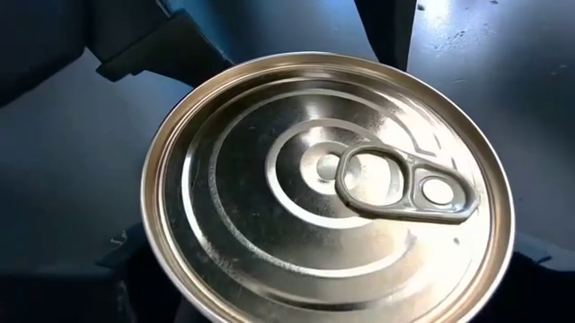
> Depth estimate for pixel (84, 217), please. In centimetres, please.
About 13.2 cm
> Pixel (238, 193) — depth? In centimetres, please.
About 7.7 cm
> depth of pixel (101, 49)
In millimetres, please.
About 96 mm
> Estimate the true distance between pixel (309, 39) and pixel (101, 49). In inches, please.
About 5.0 in
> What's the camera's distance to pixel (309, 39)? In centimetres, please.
About 18.9 cm
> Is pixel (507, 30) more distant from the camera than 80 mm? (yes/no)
Yes
